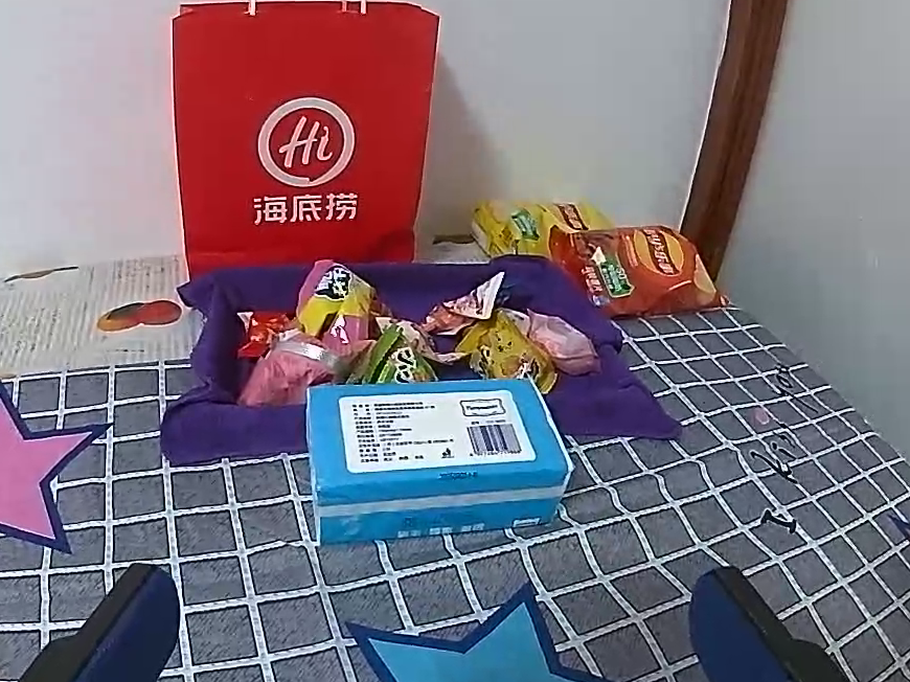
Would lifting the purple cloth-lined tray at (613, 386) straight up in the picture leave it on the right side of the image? Yes.
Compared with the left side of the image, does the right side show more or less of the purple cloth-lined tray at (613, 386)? More.
